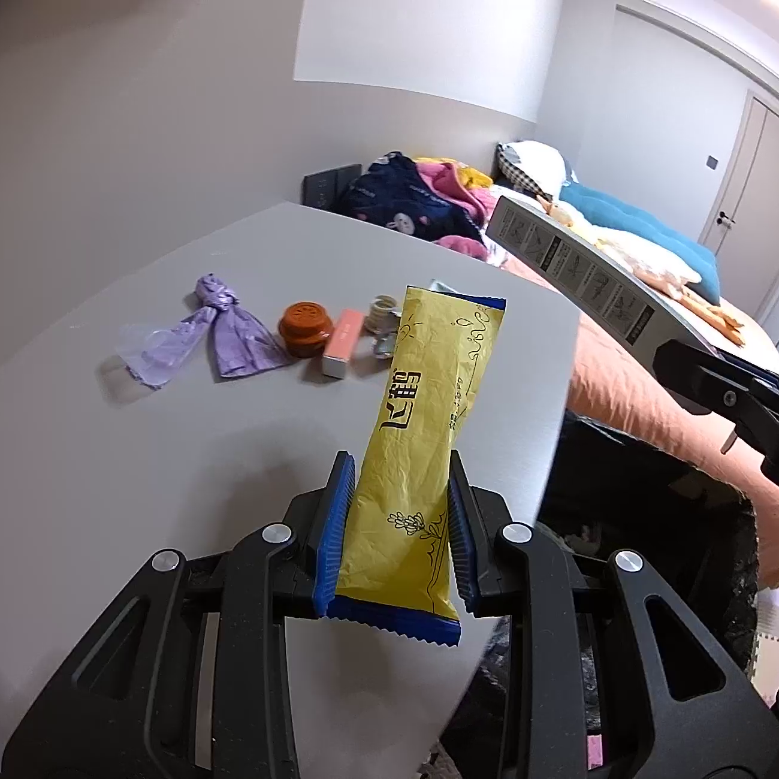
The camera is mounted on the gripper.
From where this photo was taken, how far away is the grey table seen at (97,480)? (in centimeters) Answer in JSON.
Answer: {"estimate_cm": 18.2}
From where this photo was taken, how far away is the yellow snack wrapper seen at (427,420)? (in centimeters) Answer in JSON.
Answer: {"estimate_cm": 11.7}
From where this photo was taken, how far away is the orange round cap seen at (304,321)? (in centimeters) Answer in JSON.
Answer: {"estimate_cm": 28.0}
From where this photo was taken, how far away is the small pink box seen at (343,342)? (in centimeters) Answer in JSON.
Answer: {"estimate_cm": 28.8}
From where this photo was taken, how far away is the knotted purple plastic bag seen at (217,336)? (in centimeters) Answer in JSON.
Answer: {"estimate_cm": 28.7}
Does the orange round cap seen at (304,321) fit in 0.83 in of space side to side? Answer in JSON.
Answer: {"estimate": false}
